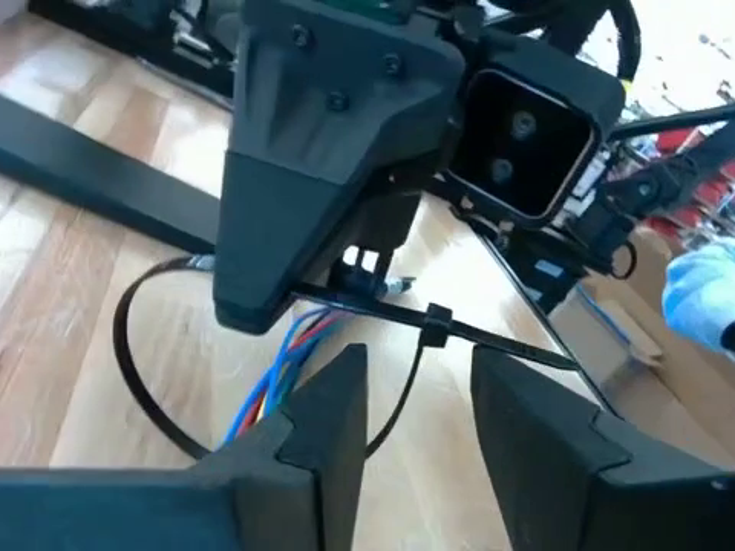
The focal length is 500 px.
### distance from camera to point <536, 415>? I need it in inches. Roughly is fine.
3 in

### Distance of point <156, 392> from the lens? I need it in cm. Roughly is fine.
17 cm

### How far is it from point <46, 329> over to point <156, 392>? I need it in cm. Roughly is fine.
4 cm

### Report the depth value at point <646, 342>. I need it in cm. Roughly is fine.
218 cm

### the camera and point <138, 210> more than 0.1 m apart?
yes

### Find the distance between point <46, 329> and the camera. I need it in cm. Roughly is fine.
17 cm

